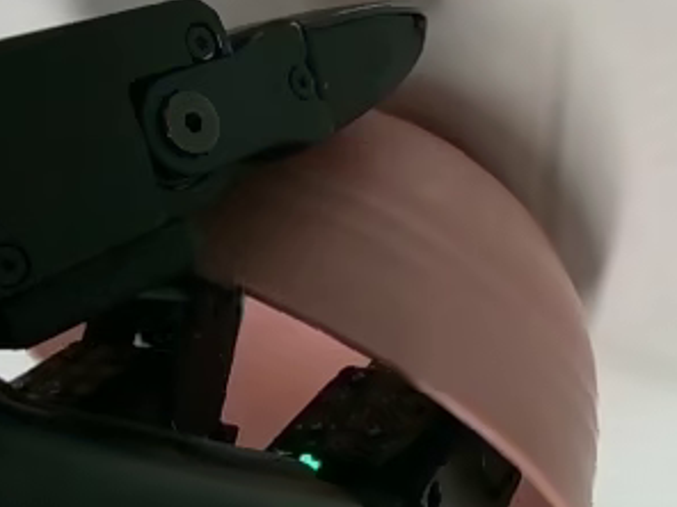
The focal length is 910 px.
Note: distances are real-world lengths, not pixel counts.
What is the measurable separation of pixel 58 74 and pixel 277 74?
2.7 cm

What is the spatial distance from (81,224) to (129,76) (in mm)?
16

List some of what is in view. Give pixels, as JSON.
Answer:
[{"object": "pink bowl", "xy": [437, 330]}]

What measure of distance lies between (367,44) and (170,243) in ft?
0.13

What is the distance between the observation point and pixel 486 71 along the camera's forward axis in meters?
0.15

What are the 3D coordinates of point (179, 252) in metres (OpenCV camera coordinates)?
(-0.017, 0.000, 0.099)

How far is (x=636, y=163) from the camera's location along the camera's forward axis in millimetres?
153

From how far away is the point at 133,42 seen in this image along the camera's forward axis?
9.5 cm

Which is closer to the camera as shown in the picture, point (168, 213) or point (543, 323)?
point (168, 213)

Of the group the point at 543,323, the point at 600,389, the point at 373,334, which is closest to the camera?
the point at 373,334

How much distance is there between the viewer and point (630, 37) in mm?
137

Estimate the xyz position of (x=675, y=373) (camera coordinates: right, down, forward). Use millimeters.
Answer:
(72, 25, 187)

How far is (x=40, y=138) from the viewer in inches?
3.45

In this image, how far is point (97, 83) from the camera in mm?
92

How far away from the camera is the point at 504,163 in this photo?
6.57 inches

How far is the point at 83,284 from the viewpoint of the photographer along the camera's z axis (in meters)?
0.09

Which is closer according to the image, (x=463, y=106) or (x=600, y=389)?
(x=463, y=106)
